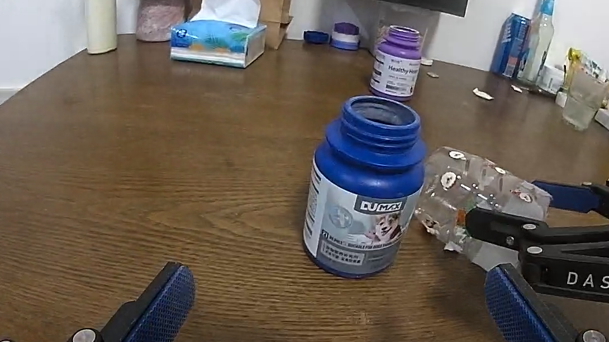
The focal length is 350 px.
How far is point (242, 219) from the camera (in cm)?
23.4
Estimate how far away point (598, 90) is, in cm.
51.0
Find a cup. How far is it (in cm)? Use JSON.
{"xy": [587, 93], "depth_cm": 52.1}
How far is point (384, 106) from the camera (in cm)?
18.6
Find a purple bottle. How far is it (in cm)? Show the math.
Position in the image: (398, 56)
Edge pixels: (374, 59), (419, 66)
Apparent span = sqrt((419 - 374)^2 + (66 - 59)^2) = 46 px
True span: about 6.2 cm
Distance from the camera = focal length * true span / apparent span = 350 * 6.2 / 46 = 47.2 cm
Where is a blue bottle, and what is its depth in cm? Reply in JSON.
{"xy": [367, 176], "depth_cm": 16.9}
